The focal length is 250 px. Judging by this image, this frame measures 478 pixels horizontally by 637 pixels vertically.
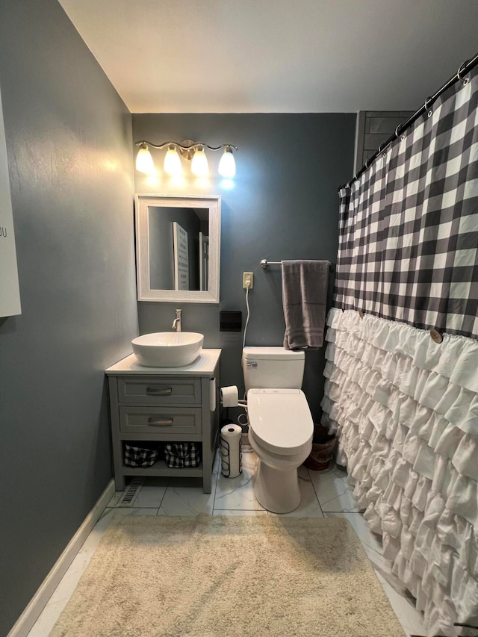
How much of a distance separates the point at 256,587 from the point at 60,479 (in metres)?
0.91

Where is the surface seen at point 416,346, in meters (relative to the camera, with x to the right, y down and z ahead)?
(0.66, 0.11, 0.94)

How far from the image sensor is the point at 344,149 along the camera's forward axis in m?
1.74

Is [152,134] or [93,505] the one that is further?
[152,134]

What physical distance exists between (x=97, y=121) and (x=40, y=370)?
127 centimetres

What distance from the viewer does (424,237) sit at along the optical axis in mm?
931

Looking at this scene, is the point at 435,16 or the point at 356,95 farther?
the point at 356,95

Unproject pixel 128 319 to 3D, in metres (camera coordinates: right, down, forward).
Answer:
(-0.75, 0.01, 1.69)

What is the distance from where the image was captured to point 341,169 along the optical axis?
1754 millimetres

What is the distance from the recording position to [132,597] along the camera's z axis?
0.98 meters

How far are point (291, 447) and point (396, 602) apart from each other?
25.4 inches

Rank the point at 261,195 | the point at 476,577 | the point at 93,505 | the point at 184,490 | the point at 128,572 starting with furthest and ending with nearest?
the point at 261,195
the point at 184,490
the point at 93,505
the point at 128,572
the point at 476,577

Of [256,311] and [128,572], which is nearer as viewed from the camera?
[128,572]

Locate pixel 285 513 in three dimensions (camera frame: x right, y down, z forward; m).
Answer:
(0.25, 1.05, 1.35)

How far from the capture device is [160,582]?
103 cm

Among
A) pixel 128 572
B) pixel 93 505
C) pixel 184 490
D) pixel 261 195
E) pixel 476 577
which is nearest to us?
pixel 476 577

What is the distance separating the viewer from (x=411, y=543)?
3.11 ft

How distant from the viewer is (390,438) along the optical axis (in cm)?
109

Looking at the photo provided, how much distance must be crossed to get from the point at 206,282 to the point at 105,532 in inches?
58.7

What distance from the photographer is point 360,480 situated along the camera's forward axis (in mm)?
1330

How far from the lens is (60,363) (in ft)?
3.43

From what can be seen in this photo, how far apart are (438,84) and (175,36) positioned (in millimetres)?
1474

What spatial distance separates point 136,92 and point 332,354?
2.08 metres
